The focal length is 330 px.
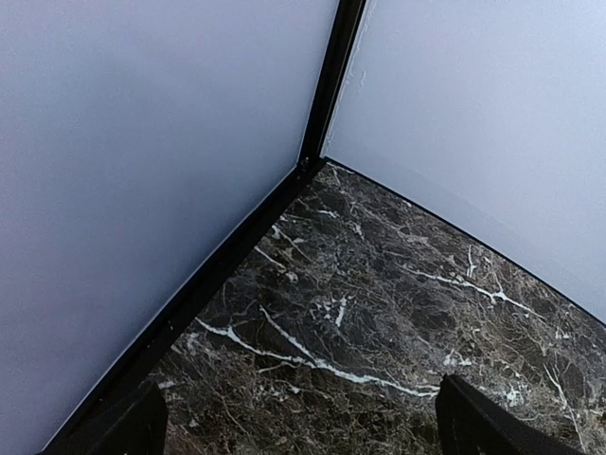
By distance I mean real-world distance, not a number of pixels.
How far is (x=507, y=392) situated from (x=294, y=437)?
285 mm

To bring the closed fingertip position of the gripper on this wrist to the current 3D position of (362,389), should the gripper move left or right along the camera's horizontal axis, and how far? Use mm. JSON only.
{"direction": "right", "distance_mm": 68}

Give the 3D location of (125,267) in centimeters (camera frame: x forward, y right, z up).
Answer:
(25.1, -14.5, -3.3)

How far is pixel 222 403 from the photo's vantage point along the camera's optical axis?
275 millimetres

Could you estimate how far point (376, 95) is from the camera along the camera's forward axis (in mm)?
470

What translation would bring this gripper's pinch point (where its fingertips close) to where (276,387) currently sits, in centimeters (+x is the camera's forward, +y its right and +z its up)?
(20.4, -2.1, -10.3)

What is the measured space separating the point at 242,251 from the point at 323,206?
14.5 cm

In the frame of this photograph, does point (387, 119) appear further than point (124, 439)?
Yes

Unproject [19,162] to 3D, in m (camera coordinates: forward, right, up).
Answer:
(0.119, -0.138, 0.033)

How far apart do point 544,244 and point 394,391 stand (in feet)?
1.288

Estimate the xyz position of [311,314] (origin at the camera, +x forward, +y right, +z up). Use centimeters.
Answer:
(35.8, 1.9, -9.6)

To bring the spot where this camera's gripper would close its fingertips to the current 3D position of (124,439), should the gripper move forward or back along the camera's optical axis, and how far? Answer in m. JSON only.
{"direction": "back", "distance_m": 0.027}

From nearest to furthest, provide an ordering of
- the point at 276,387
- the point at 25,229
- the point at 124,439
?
1. the point at 124,439
2. the point at 25,229
3. the point at 276,387

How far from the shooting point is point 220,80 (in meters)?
0.250

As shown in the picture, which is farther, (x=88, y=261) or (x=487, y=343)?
(x=487, y=343)

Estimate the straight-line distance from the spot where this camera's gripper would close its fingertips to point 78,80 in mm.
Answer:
179

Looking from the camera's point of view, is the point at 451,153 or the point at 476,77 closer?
the point at 476,77

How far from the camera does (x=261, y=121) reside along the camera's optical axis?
14.29 inches

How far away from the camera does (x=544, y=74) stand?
31.5cm

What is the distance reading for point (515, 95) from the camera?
35.7 cm

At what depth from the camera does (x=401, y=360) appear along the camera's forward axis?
33.8 cm

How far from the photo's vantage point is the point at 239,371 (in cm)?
30.0

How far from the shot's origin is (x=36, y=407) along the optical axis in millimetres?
184

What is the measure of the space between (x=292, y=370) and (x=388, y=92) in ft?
1.347

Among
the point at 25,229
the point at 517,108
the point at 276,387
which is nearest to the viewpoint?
the point at 25,229

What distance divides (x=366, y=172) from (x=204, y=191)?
0.335 m

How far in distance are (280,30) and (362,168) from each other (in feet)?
1.045
